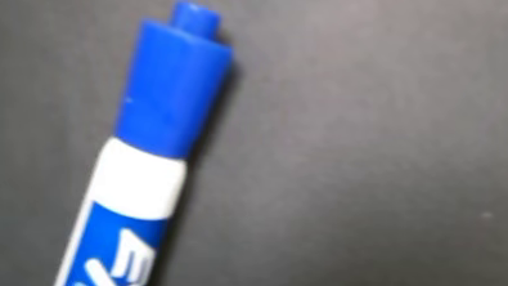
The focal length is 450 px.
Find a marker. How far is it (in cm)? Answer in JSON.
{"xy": [180, 65], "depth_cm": 7.5}
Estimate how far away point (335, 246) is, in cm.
8.5
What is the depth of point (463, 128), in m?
0.077
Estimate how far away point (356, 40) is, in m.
0.082
